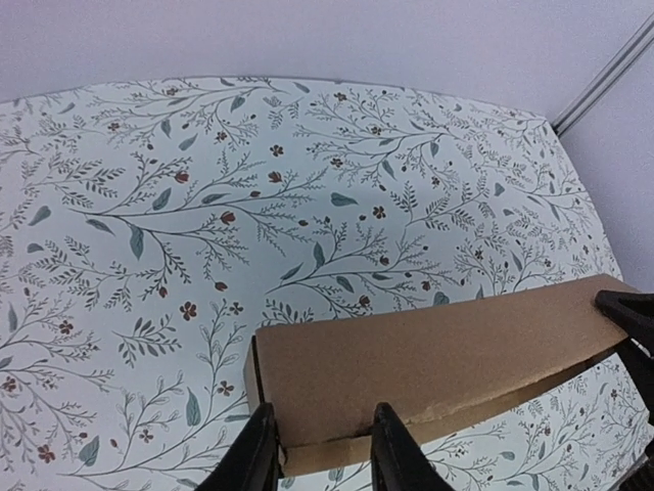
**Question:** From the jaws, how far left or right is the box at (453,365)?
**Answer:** right 5.0 centimetres

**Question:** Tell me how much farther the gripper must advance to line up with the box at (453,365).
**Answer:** about 3.0 centimetres

